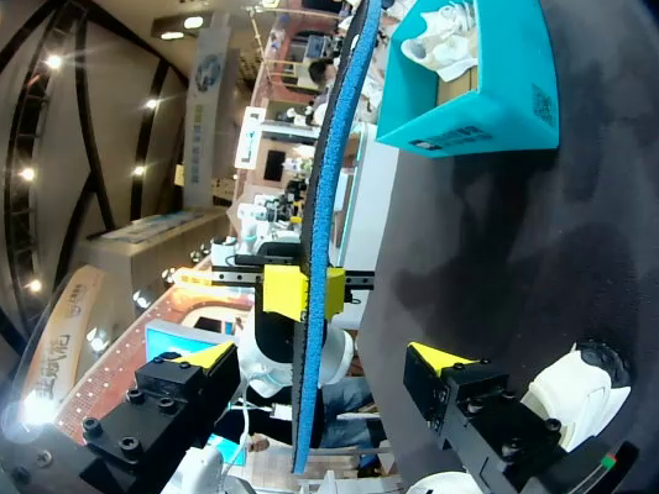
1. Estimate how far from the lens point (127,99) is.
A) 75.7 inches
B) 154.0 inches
B)
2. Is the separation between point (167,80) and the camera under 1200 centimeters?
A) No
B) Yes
B)
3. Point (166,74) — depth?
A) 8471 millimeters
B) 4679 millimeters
B)
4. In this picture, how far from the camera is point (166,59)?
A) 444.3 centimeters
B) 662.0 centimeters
A)
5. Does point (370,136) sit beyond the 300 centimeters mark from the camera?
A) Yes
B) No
B)
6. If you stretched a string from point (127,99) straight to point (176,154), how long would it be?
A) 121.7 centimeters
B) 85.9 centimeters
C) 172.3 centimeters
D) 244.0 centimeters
D)
